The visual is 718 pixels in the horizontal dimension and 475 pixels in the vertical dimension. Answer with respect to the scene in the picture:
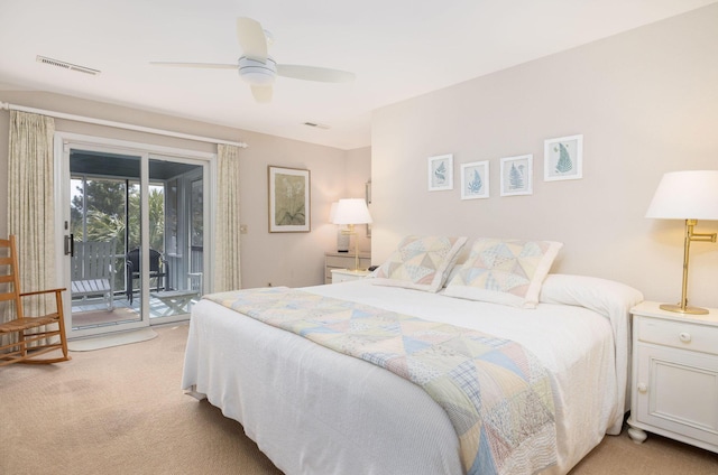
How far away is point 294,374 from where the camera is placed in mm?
1563

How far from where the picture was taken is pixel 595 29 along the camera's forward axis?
2.46m

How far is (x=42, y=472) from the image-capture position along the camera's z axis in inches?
70.4

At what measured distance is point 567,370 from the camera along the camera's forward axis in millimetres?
1611

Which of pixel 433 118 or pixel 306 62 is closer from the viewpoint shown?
pixel 306 62

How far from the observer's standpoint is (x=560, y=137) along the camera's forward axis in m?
2.76

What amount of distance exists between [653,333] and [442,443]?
63.6 inches

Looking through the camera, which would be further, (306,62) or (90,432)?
(306,62)

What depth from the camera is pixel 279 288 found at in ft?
9.12

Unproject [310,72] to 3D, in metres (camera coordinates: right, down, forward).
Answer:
(-0.29, -0.98, 2.26)

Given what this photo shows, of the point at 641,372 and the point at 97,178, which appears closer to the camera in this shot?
the point at 641,372

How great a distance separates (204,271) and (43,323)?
69.9 inches

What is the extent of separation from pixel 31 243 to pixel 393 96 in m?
3.58

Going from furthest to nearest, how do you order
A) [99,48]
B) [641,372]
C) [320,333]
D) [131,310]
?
1. [131,310]
2. [99,48]
3. [641,372]
4. [320,333]

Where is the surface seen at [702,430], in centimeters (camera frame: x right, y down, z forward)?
(168, 95, 187)

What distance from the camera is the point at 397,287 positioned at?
2.99 m

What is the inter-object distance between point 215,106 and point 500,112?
9.23 feet

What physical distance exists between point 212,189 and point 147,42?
2231 millimetres

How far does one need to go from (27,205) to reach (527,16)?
14.0ft

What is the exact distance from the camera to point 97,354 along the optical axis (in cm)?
341

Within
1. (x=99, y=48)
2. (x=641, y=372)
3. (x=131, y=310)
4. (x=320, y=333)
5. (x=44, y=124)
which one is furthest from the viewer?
(x=131, y=310)

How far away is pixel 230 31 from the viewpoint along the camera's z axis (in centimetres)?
249

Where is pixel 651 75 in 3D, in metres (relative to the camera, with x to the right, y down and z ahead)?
(1.82, -1.01, 2.39)
